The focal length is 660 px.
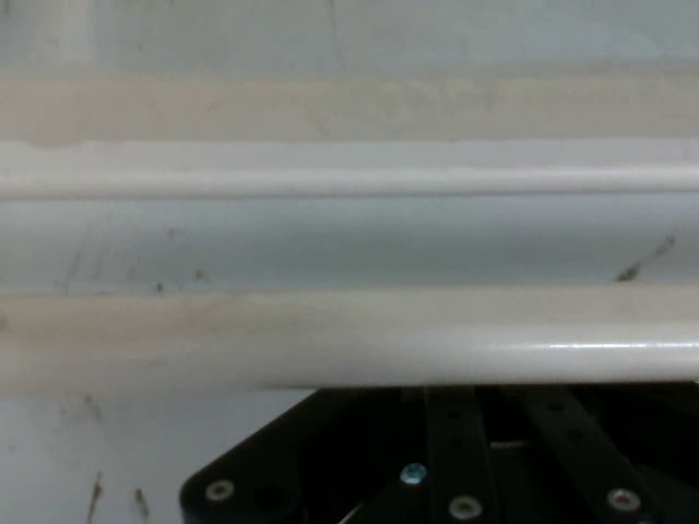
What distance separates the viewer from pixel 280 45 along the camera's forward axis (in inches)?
10.89

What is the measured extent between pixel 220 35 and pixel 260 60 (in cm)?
2.1

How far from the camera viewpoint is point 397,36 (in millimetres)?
275

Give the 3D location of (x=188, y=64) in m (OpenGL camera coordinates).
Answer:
(-0.067, 0.082, -0.277)

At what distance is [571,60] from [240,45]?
135mm

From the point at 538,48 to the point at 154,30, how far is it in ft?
0.522

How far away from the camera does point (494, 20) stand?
27.4 centimetres

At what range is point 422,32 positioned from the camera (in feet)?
0.900

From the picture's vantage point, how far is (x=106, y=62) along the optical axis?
0.903ft

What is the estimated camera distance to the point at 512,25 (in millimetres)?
273

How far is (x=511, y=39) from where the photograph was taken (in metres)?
0.272

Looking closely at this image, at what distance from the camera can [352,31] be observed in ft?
0.906

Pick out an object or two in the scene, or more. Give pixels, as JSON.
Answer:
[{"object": "handle bar", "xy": [350, 338]}]

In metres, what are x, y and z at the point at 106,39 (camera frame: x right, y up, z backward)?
(-0.102, 0.093, -0.279)
